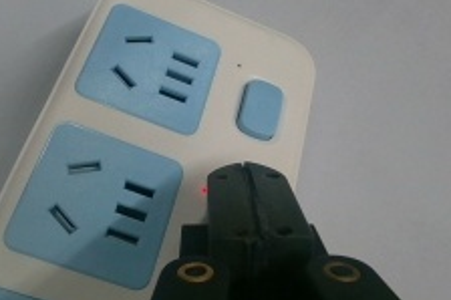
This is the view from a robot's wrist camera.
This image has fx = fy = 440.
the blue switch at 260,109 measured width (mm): 12
